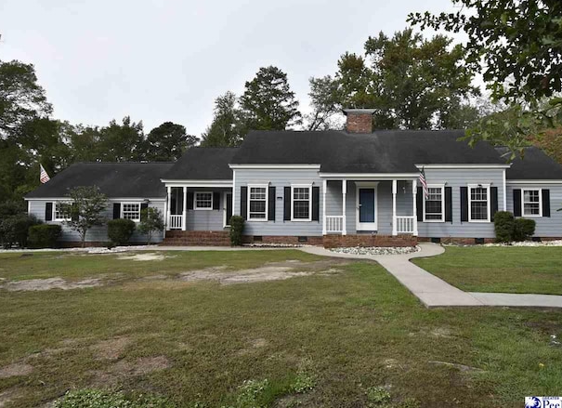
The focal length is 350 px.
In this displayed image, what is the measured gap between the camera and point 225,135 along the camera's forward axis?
37.9 m

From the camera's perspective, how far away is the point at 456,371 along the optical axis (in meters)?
3.06

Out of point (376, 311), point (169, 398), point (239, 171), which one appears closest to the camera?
point (169, 398)

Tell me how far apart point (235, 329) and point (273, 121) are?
34.2 meters

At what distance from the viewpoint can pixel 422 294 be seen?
5.98 meters

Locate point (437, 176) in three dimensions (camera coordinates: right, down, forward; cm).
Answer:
(779, -140, 1712)

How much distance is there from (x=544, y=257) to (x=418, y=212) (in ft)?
22.4

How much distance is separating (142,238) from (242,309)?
15.5 m

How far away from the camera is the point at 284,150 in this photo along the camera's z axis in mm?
18549

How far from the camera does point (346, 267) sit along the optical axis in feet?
31.6

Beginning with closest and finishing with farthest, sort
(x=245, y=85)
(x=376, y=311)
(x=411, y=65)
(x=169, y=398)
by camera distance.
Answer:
1. (x=169, y=398)
2. (x=376, y=311)
3. (x=411, y=65)
4. (x=245, y=85)

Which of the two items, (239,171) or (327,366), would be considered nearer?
(327,366)

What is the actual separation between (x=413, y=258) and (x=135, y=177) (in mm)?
16898

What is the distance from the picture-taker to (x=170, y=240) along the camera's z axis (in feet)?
57.5

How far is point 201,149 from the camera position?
71.0 ft

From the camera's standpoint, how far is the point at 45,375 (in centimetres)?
310

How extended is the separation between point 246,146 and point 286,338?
15997 mm

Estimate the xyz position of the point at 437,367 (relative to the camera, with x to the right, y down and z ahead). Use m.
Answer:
(1.42, 1.48, 3.13)

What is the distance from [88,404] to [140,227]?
16.0 m

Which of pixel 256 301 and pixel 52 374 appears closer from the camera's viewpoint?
pixel 52 374

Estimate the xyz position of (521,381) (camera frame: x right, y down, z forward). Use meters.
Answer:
(1.97, 1.45, 2.82)

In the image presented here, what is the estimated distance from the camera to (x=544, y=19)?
2.71 meters

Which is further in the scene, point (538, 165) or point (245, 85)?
point (245, 85)
